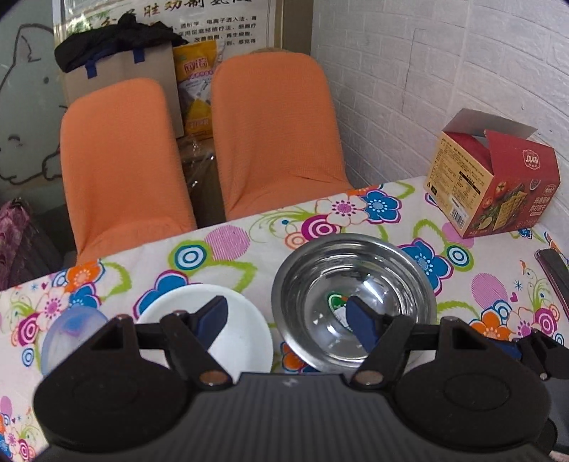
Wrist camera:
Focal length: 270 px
the white bowl at column 242, row 331 depth from viewpoint = 211 mm
the spot at pixel column 233, row 79 distance from lens = 601 mm
proximity winner the red cracker box at column 494, row 177 vs the spot at pixel column 79, row 183 = the red cracker box at column 494, row 177
measured distance the red cracker box at column 494, row 177 to the white bowl at column 242, row 331 = 326 mm
